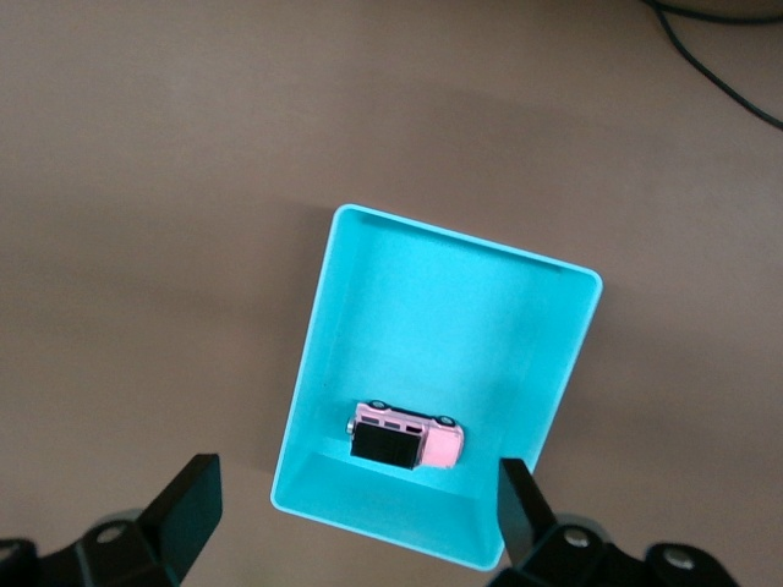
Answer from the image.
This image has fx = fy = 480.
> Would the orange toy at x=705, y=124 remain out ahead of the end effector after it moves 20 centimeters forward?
No orange toy in view, so I can't say.
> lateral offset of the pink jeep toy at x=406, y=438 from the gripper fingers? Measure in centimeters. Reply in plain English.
About 2.7 centimeters right, I think.
